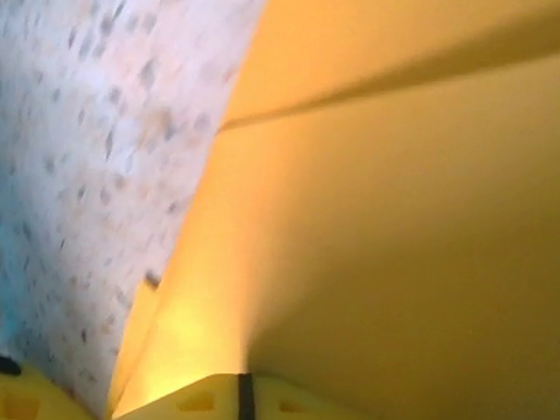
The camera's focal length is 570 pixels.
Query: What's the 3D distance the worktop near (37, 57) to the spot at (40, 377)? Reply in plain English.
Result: I'd say 8.4 cm.
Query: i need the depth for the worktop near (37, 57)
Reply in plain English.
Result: The depth is 11.0 cm.
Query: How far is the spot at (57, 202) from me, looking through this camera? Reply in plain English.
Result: Its depth is about 12.3 cm.
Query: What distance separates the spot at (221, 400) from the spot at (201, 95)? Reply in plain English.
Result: I get 4.4 cm.
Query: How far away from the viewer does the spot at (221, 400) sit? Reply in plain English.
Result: About 7.9 cm.
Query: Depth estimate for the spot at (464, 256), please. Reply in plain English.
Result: 6.2 cm.
